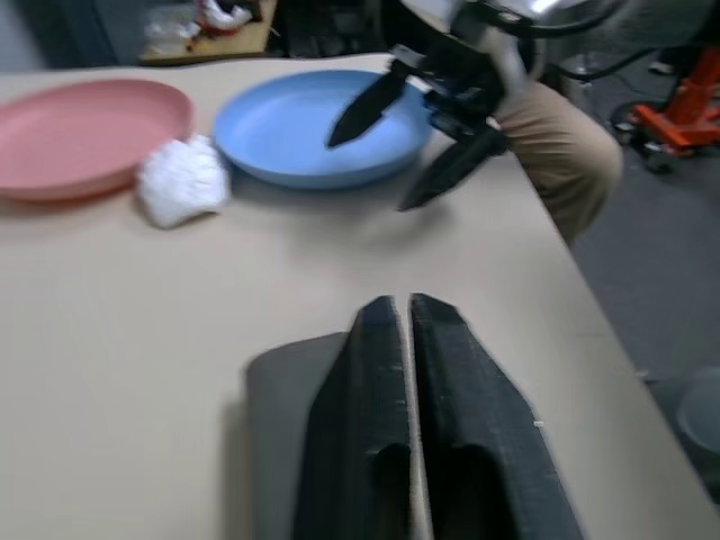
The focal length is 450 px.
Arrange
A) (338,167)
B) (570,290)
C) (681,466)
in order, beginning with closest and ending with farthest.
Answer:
(681,466) → (570,290) → (338,167)

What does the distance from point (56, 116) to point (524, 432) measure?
53.6 cm

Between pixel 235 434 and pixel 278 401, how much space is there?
45 millimetres

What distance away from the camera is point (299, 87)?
45.3cm

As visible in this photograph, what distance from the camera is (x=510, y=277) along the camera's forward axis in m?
0.281

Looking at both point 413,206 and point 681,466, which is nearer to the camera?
point 681,466

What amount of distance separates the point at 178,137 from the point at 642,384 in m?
0.393

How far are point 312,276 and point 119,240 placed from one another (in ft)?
0.493

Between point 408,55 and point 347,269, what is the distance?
140 mm

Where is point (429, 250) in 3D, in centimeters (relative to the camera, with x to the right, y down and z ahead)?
(4.6, -1.4, 29.9)

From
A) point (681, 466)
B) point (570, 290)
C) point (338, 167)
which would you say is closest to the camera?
point (681, 466)

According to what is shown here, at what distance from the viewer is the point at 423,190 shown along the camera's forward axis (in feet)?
0.927

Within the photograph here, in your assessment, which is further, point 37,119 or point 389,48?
point 37,119

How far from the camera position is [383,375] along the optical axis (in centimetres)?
6.8

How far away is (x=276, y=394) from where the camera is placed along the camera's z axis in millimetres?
187

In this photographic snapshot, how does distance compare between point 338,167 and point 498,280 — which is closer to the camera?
point 498,280

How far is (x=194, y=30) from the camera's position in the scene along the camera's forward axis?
1.165 metres

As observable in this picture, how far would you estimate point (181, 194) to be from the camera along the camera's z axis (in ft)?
1.067

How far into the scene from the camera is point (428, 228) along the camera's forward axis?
314mm

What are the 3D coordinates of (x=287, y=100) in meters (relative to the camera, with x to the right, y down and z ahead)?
(-0.074, -0.173, 0.448)

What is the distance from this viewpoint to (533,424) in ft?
0.208

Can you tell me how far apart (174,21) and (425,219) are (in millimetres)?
1188

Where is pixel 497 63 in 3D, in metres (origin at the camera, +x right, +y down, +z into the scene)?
(0.082, -0.124, 0.263)
